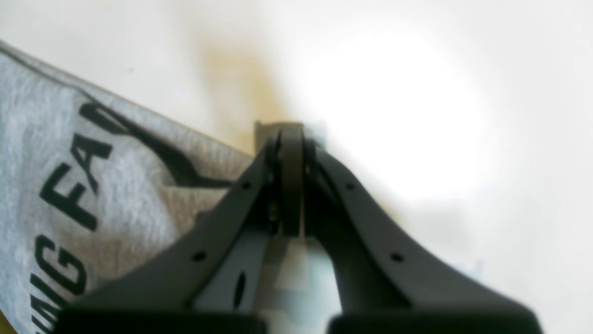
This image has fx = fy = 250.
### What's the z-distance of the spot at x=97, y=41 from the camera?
0.122 m

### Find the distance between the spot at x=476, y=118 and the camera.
0.105 m

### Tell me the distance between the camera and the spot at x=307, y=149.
0.097 m

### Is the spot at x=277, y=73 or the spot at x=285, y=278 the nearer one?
the spot at x=277, y=73

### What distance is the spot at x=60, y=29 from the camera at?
0.124 m

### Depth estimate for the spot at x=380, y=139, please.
0.113 m

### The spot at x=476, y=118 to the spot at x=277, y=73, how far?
0.087 m

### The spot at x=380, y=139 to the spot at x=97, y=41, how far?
0.143 m

